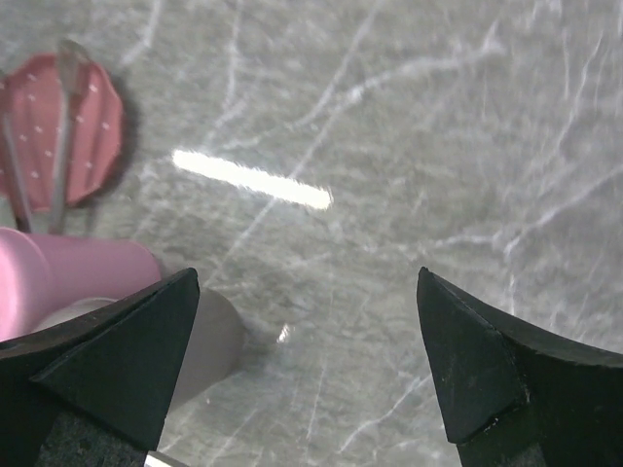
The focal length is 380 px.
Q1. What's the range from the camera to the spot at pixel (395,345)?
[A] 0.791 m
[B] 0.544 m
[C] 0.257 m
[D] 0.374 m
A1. D

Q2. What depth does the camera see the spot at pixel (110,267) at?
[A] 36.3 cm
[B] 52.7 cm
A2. A

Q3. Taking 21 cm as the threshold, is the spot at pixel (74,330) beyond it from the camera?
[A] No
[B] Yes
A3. A

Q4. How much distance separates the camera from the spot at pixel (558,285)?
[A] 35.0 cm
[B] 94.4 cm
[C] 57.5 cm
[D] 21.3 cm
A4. A

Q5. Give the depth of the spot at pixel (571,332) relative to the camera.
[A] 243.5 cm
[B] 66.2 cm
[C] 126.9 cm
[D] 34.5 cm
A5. D

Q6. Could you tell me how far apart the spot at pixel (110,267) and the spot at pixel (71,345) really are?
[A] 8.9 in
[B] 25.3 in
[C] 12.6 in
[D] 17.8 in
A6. C

